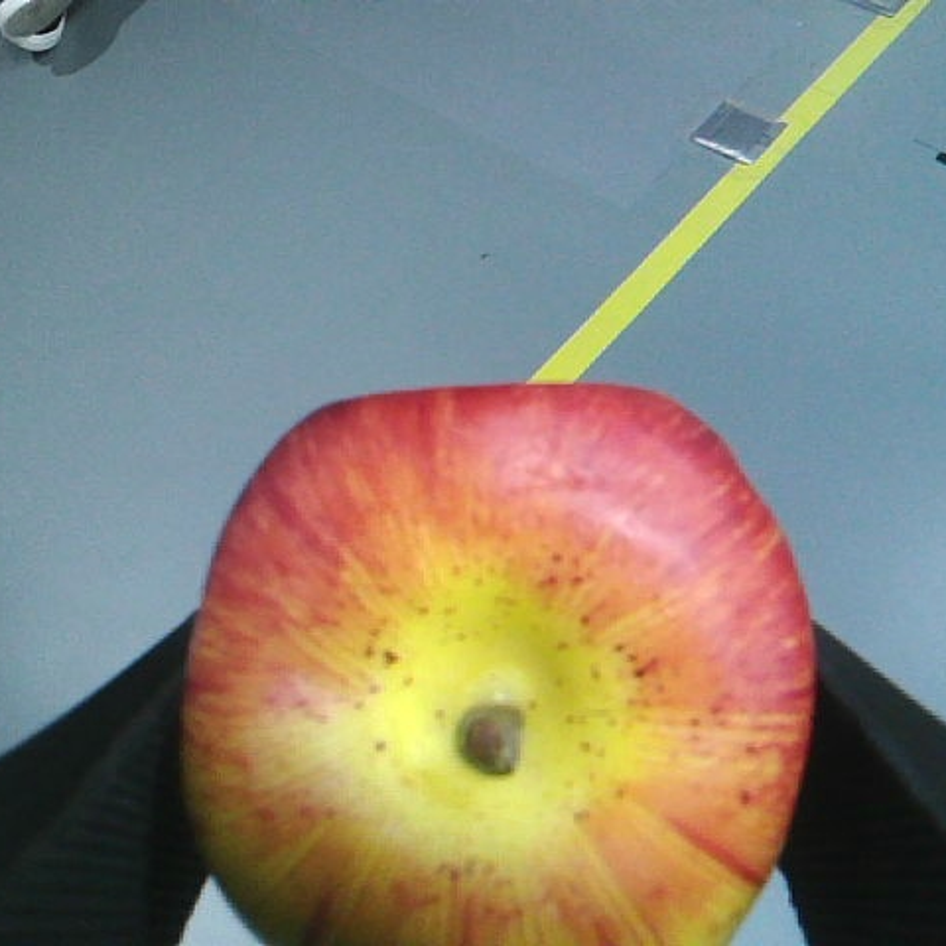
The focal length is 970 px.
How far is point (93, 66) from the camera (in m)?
1.890
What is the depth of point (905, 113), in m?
1.607
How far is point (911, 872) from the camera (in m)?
0.085
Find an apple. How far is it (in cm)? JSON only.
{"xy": [499, 694], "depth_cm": 9.4}
